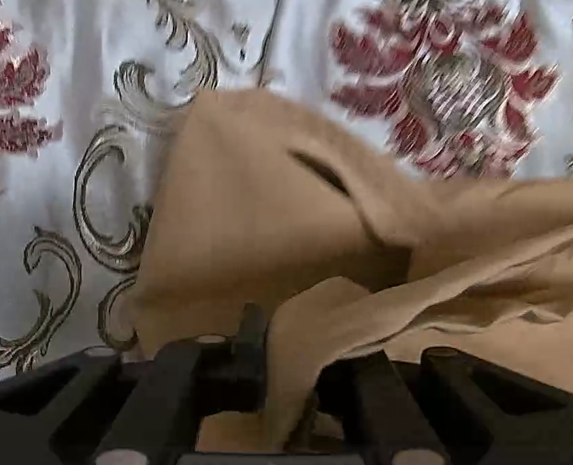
Give me the depth of the point at (128,184).
1. 369 mm 2. 251 mm
2
What is the distance between the camera and the point at (45,342)?
1. 409 mm 2. 767 mm 3. 218 mm
3
If I'm looking through this camera, how far away is the point at (112,18)?
1. 272 mm 2. 57 mm 3. 26 mm 4. 125 mm
1
